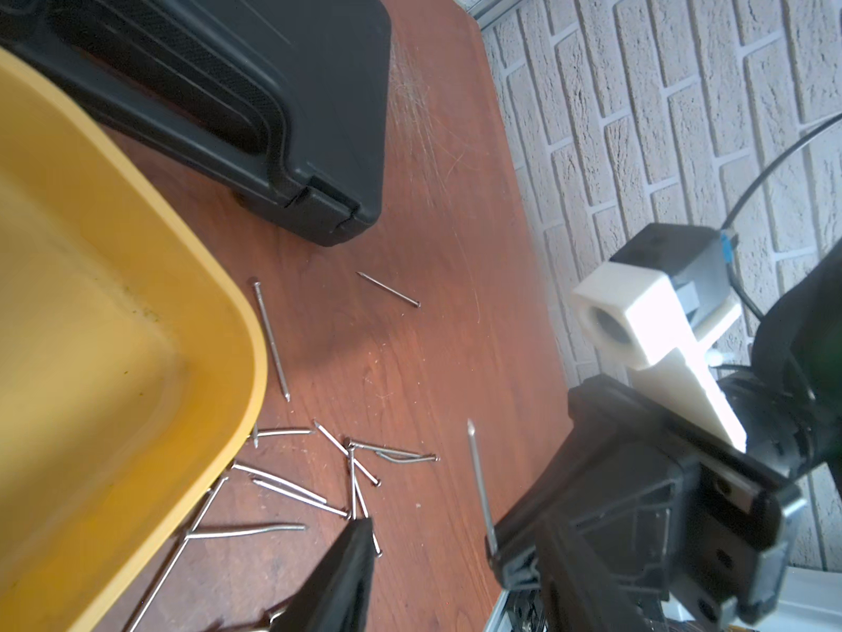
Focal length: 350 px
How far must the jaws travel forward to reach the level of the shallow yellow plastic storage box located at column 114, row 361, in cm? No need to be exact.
Approximately 8 cm

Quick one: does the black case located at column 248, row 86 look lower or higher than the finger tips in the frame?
Higher

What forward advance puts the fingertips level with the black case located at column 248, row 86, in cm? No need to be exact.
Approximately 15 cm

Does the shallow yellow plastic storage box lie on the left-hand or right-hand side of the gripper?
Left

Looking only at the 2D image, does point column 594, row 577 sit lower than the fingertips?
Yes

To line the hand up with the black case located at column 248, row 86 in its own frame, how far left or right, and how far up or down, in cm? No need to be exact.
Left by 11 cm, up by 11 cm

